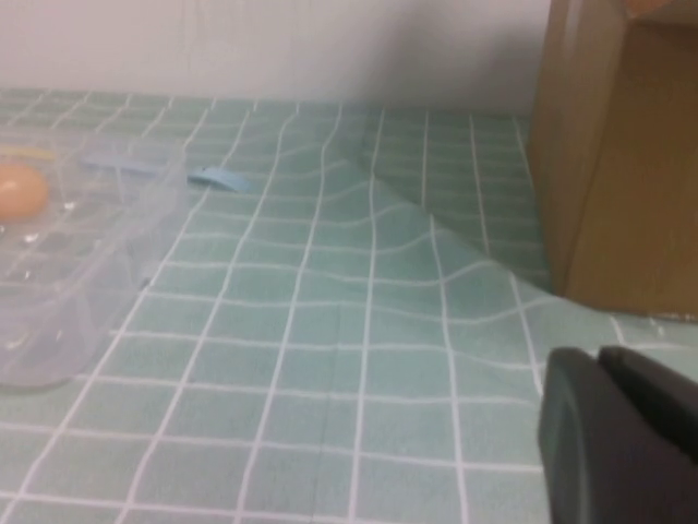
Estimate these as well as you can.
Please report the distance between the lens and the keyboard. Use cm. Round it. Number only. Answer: no keyboard in view
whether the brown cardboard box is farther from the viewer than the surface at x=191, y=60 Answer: no
